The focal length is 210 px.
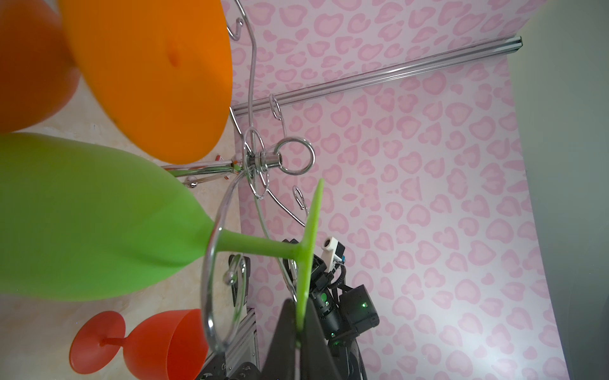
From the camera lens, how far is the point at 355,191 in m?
0.760

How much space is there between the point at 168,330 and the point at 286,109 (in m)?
0.739

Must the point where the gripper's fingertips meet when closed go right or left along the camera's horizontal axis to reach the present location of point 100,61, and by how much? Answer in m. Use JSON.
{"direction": "left", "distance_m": 0.053}

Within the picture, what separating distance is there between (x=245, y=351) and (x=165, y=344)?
56.0cm

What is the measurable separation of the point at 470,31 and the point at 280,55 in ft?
1.801

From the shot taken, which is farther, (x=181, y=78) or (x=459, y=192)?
(x=459, y=192)

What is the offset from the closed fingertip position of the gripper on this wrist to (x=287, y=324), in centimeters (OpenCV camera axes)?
(-0.2, -0.6, -1.8)

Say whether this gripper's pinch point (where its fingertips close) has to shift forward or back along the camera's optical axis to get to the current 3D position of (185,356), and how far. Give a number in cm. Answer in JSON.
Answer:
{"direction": "forward", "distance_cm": 21.4}

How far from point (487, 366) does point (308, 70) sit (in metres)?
1.014

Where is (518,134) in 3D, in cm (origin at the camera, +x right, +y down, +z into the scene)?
(68.8, -16.2, 65.6)

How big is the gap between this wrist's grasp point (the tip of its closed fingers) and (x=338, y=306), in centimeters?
40.6

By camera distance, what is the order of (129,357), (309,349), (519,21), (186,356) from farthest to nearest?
(519,21) → (186,356) → (129,357) → (309,349)

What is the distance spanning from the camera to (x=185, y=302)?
1.623 feet

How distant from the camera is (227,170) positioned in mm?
173

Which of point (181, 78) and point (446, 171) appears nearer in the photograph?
point (181, 78)

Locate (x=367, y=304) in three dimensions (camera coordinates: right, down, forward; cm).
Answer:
(14.1, 21.3, 42.2)

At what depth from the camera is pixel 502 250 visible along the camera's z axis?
65.4 centimetres

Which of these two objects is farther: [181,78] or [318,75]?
[318,75]

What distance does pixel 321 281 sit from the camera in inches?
16.10

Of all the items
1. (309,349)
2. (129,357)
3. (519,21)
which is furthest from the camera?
(519,21)

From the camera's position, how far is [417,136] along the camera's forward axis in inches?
28.36

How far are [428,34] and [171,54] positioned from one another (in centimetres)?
76.8

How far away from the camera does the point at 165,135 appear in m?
0.079

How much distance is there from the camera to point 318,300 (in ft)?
1.389

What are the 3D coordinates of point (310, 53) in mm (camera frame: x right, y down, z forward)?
(42, -373, 619)

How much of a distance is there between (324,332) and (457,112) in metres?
0.739

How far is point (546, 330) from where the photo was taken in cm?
61.4
